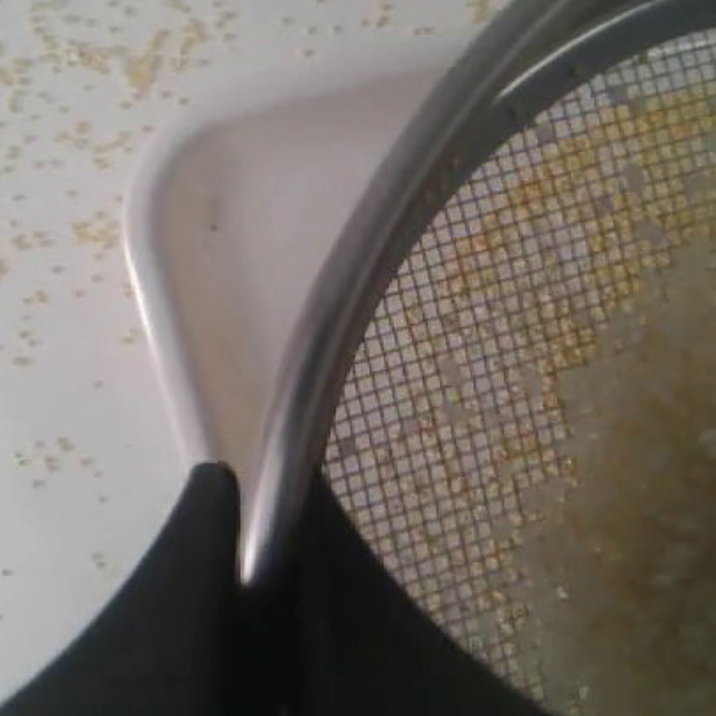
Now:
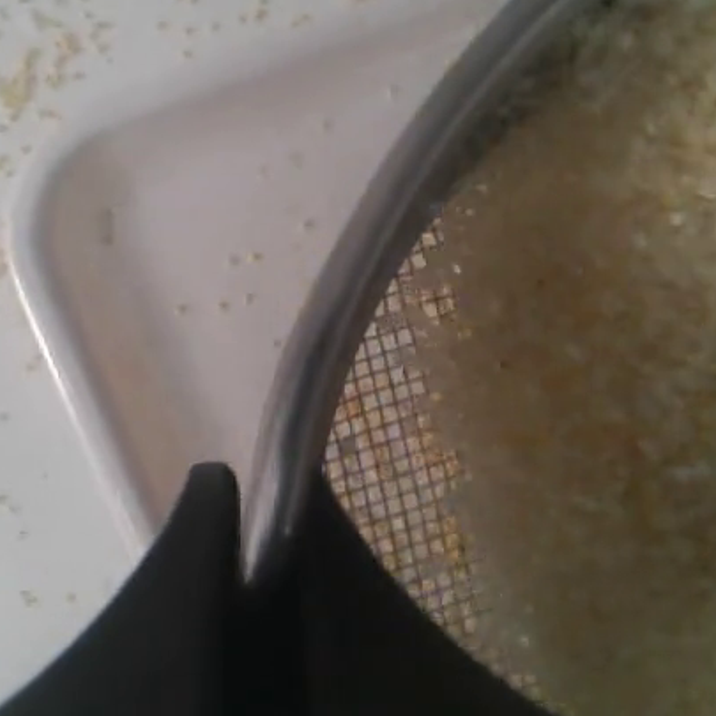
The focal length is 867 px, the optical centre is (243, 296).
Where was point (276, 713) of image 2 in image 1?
on the gripper
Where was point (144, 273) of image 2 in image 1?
[244, 258]
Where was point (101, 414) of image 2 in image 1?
[191, 388]
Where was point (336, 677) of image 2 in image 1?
on the gripper
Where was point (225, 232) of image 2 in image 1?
[325, 227]
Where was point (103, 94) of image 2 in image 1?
[224, 81]
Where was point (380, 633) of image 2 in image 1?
on the gripper
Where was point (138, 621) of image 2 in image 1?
on the gripper
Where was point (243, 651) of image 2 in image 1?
on the gripper
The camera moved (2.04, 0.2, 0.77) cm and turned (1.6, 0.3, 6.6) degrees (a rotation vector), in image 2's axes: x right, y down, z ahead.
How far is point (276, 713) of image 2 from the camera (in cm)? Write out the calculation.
In image 1: it moves with the camera, so can't triangulate
Depth by eye ~ 9.3 cm
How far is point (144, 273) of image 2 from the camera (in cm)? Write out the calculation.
In image 1: (244, 258)
Lens distortion: small
With the camera's turn undone = (244, 258) rotated by (-1.6, -0.3, -6.6) degrees = (236, 283)
Shift in x = 236 - 144 = 92 px
Pixels from centre = 236 - 243 = -7 px
Depth = (focal length * move right - pixels from centre * move ahead) / shift = (867 * 2.04 - (-7) * 0.77) / 92 = (1768.68 - (-5.39)) / 92 = 1774.07 / 92 = 19.3 cm
